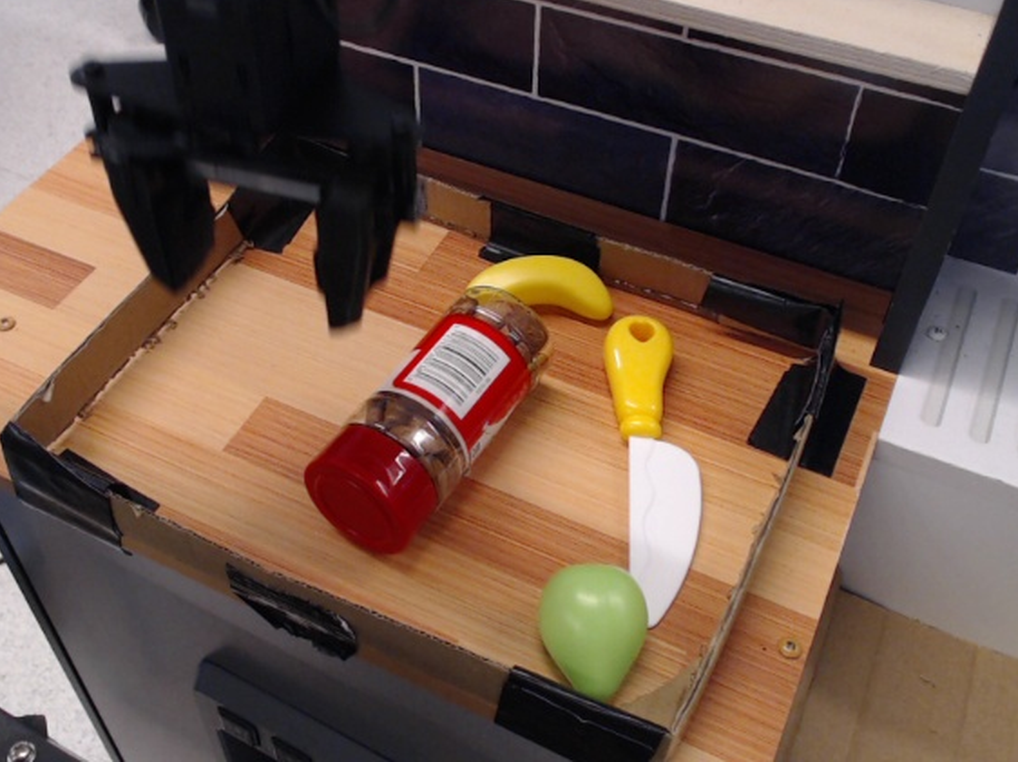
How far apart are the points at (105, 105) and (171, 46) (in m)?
0.044
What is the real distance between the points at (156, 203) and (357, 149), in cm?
6.3
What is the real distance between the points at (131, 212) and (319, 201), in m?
0.064
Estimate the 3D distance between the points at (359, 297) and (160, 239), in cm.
6.2
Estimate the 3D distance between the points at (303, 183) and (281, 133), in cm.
2.0
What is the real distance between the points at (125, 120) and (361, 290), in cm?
8.0
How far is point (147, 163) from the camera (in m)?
0.304
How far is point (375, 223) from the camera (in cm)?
29.7
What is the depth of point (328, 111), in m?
0.287
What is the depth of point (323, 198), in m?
0.289
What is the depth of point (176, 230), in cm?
32.6
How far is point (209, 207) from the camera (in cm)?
34.2
